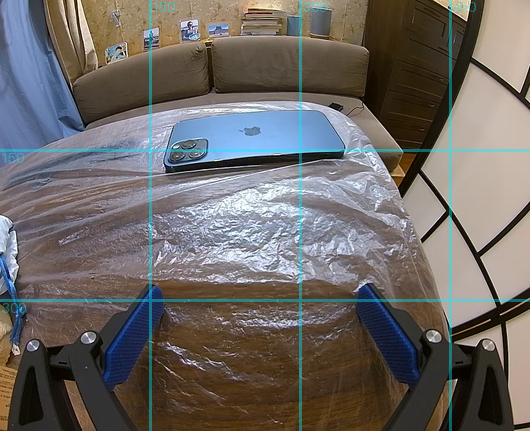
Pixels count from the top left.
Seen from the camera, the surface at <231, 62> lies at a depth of 1105 mm.
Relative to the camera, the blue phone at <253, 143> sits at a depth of 175 mm.
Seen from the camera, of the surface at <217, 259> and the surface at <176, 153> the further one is the surface at <176, 153>.
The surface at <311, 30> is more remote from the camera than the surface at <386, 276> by 1047 mm.
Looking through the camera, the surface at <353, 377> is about 85 mm away.
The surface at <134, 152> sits 183 mm from the camera.
